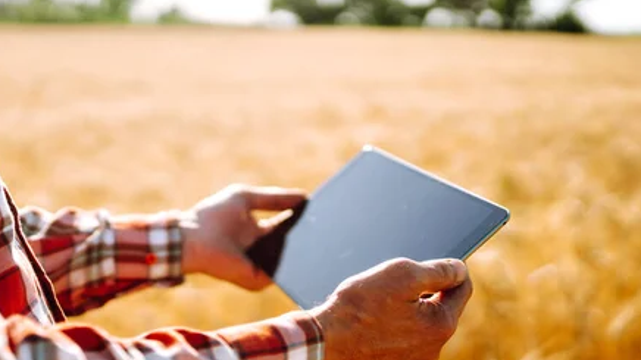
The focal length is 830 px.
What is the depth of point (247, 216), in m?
0.825
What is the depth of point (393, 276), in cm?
57.0
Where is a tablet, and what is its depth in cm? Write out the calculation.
Location: (371, 225)
Opposite edges: (250, 257), (503, 207)
Size in the image = √((503 - 250)² + (257 - 207)²) = 258 px
True size ≈ 22.0 cm
Depth = focal length · true size / size in the image = 830 · 22.0 / 258 = 70.8 cm
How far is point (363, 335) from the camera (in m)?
0.571
